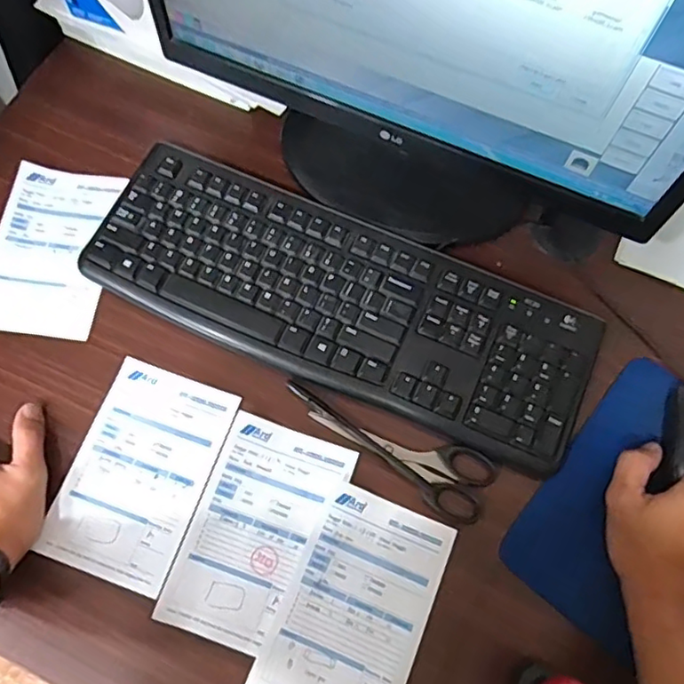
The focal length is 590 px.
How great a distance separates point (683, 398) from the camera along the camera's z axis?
1.586 ft

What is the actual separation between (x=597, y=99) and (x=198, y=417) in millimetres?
373

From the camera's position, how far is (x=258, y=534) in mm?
458

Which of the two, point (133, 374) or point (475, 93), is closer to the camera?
point (475, 93)

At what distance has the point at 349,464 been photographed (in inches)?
18.61

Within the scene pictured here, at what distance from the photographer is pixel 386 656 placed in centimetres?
43.1

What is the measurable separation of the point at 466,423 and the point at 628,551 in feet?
0.475

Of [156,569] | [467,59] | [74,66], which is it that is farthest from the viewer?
[74,66]

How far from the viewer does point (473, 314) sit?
19.78 inches

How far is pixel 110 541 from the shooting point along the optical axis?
1.491 ft

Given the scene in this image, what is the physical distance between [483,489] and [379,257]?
0.214 meters

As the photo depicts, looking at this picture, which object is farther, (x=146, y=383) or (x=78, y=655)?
(x=146, y=383)

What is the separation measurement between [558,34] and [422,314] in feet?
0.744

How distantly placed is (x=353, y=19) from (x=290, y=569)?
0.400m

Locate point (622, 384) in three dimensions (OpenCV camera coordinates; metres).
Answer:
(0.236, 0.036, 0.499)

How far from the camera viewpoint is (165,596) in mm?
437

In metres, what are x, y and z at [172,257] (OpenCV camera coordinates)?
(-0.149, -0.074, 0.520)

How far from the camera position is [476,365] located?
0.488m

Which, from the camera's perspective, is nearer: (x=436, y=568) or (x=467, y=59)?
(x=467, y=59)

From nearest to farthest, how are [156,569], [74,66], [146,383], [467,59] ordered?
1. [467,59]
2. [156,569]
3. [146,383]
4. [74,66]

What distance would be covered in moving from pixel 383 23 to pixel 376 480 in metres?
0.332

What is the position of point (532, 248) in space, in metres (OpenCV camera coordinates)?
(0.177, -0.087, 0.551)

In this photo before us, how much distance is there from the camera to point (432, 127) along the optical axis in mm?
457
